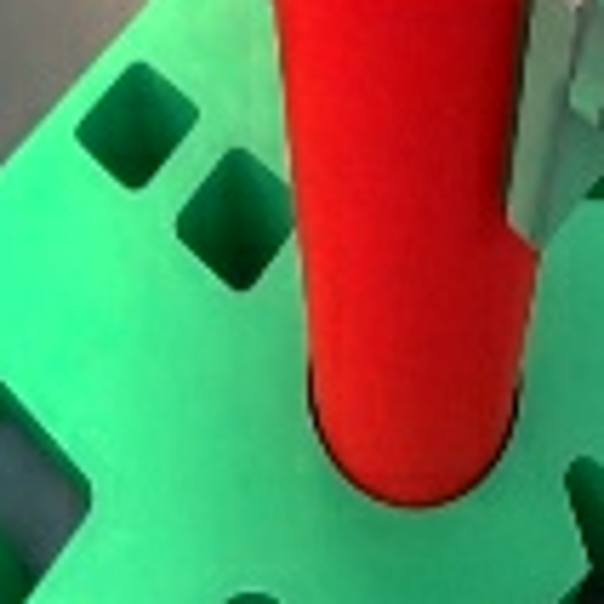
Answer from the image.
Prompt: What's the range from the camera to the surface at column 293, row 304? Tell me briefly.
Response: The range from the camera to the surface at column 293, row 304 is 22.5 centimeters.

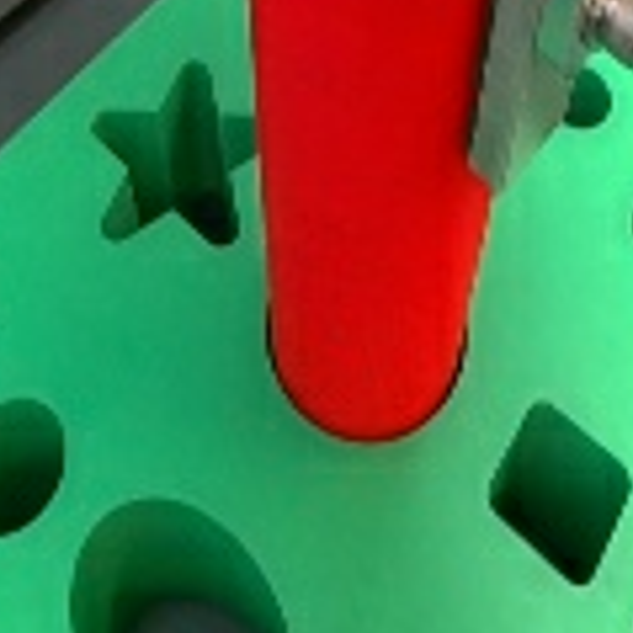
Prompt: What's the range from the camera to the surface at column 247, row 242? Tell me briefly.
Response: The range from the camera to the surface at column 247, row 242 is 22.7 centimeters.

